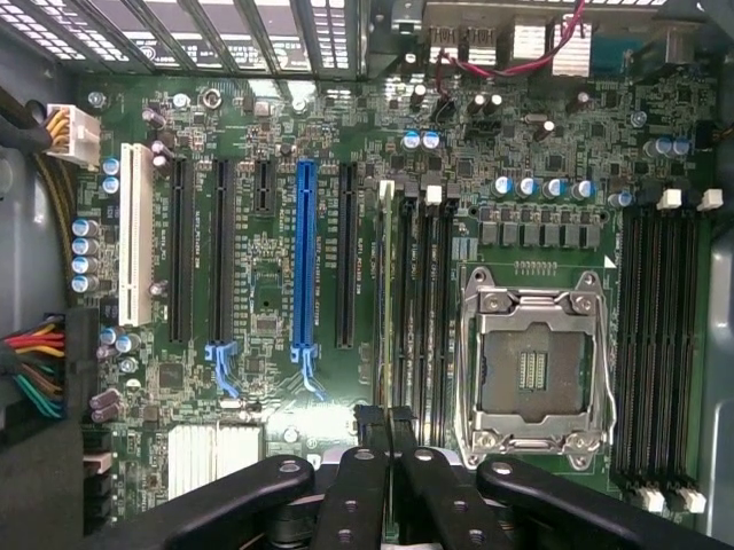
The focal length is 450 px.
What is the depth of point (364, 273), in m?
0.229
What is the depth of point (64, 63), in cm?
21.3
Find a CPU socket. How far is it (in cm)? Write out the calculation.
Position in the image: (533, 384)
Edges: (533, 451), (539, 289)
Size in pixels = √((539 - 533)² + (451 - 289)²) = 162 px
Physical size ≈ 8.3 cm
Distance from the camera = focal length · physical size / size in pixels = 450 · 8.3 / 162 = 23.1 cm
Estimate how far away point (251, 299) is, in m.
0.228
